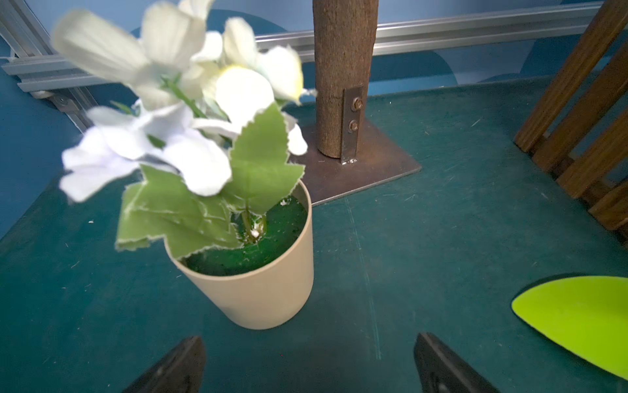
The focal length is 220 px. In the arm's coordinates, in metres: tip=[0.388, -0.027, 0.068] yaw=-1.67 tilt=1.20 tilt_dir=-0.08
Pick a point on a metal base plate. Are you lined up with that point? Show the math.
Metal base plate: pixel (356, 170)
Where the gripper would land if lowered straight down: (315, 360)
Error right in the picture: about 0.049 m
Error up in the picture: about 0.166 m
Picture right, in the arm's axes = (cos(yaw), sin(yaw)) = (cos(-1.67), sin(-1.67)) = (-0.099, -0.995)
Picture up, in the arm's axes = (-sin(yaw), cos(yaw)) = (0.995, -0.099)
Move = error right * picture right + error up * picture up = 0.049 * (-0.099, -0.995) + 0.166 * (0.995, -0.099) = (0.160, -0.065) m
Target = tip + move = (0.388, -0.027) + (0.160, -0.065) = (0.548, -0.092) m
Distance to move = sqrt(0.160^2 + (-0.065)^2) = 0.173 m
Lined up (within 0.02 m)? 0.173 >= 0.02, so no
